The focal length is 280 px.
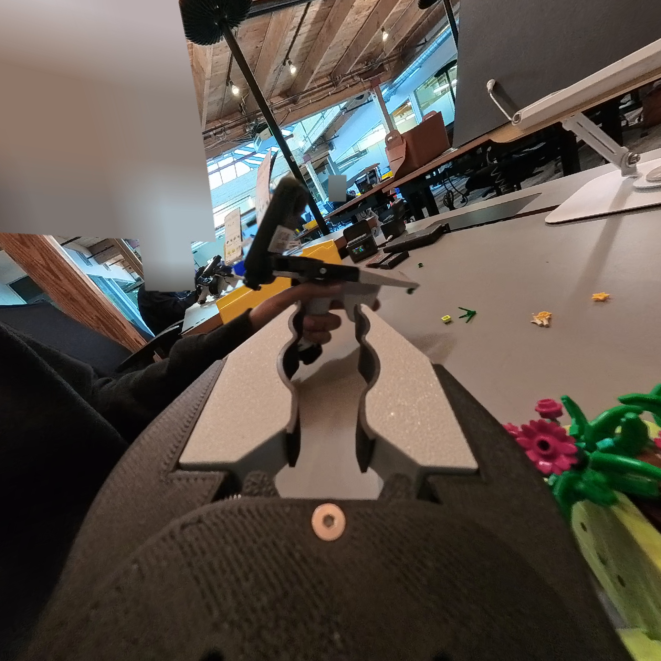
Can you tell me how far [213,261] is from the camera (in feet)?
4.28

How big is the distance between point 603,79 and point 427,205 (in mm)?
2450

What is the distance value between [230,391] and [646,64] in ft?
1.37

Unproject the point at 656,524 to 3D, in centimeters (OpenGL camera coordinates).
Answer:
(9.0, -5.4, -7.7)

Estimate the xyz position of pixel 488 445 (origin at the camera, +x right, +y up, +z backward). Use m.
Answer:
(0.038, -0.028, -0.067)

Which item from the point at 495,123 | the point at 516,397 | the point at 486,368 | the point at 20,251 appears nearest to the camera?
the point at 516,397

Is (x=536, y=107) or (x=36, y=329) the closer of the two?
(x=536, y=107)

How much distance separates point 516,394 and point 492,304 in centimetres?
13.1

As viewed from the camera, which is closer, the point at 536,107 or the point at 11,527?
the point at 11,527

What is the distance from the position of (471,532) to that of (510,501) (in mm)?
14

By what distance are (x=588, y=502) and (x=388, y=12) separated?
24.613ft

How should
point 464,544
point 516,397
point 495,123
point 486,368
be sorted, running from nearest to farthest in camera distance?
point 464,544, point 516,397, point 486,368, point 495,123

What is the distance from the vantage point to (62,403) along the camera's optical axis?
25.4 cm

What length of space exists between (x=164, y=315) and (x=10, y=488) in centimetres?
211.2

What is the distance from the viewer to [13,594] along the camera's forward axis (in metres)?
0.17

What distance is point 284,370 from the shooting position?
97 millimetres

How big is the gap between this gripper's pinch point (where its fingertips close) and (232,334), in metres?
0.22

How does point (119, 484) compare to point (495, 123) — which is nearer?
point (119, 484)

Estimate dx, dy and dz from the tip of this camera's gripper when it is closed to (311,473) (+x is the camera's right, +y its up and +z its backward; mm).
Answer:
(-15, -126, -63)

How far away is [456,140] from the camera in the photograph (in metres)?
0.46

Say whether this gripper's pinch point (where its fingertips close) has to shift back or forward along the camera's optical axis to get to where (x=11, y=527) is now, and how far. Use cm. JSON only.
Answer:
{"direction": "forward", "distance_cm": 3.4}

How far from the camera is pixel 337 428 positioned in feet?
0.80

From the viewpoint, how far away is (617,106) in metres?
1.40

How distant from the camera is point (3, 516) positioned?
7.37 inches

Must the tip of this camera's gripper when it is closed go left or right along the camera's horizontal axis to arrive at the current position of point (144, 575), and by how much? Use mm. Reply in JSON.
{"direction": "left", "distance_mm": 29}

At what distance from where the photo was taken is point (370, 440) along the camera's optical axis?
72 mm

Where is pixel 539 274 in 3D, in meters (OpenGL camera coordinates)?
(0.221, 0.059, -0.292)
